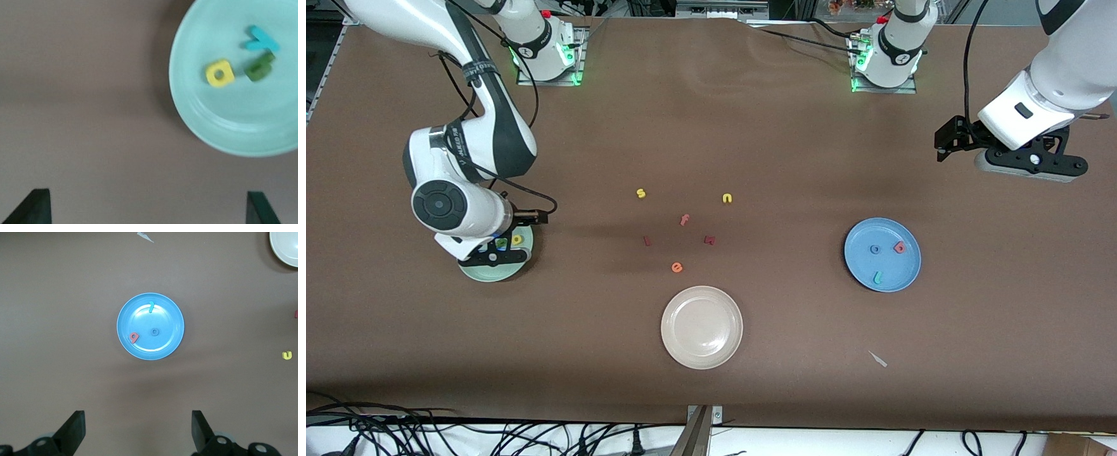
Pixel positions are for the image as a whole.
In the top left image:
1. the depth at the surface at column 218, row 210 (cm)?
41.5
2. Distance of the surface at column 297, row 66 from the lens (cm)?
32.3
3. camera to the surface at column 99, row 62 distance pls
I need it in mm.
310
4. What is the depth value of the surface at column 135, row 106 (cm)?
33.6
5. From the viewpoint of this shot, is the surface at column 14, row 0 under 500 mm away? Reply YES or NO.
YES
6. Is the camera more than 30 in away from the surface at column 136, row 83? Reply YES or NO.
NO
